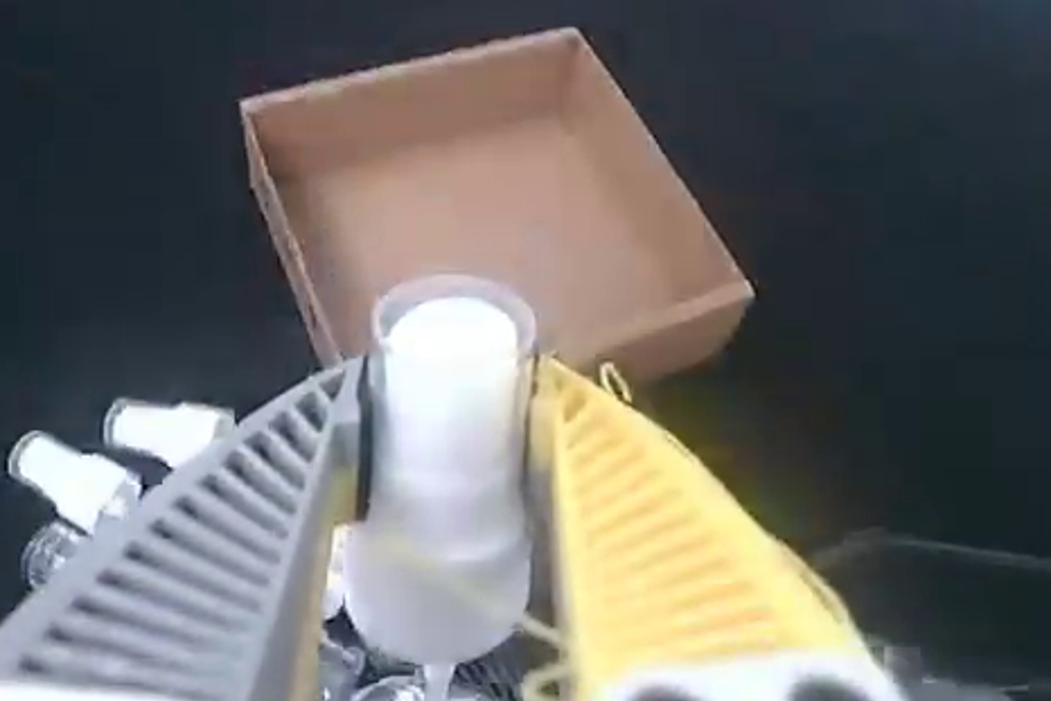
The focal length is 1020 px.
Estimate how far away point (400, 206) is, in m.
0.461
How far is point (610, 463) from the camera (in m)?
0.109
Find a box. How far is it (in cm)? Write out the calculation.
Position in the image: (481, 203)
Opposite edges: (287, 275), (684, 187)
Apparent size = √((684 - 287)² + (275 - 187)²) = 407 px
True size ≈ 16.9 cm
Distance from the camera = focal length × true size / apparent size = 1020 × 16.9 / 407 = 42.4 cm
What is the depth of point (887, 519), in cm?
39.4
